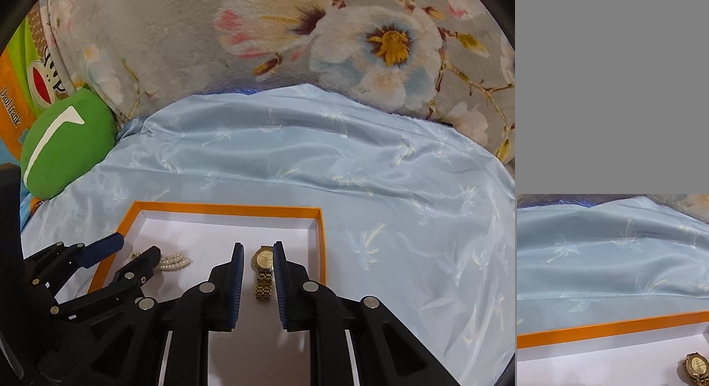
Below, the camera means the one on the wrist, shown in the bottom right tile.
Query: What's the z-distance of the gold watch at (699,379) from the camera (centimeters)?
Result: about 15.7 centimeters
Query: Does the orange box at (603,329) appear closer to the camera than the surface at (650,296) in this picture?
Result: yes
Query: Which one is closer to the lens, the surface at (641,335) or the surface at (573,385), in this image?
Result: the surface at (573,385)
Query: The surface at (568,378) — depth (centimeters)?
Result: about 15.4 centimeters
Query: From the camera's point of view, is the surface at (525,310) or the surface at (674,261) farther away?
Result: the surface at (674,261)
Query: Depth to the surface at (662,222), please. [centimeters]
Result: about 27.1 centimeters
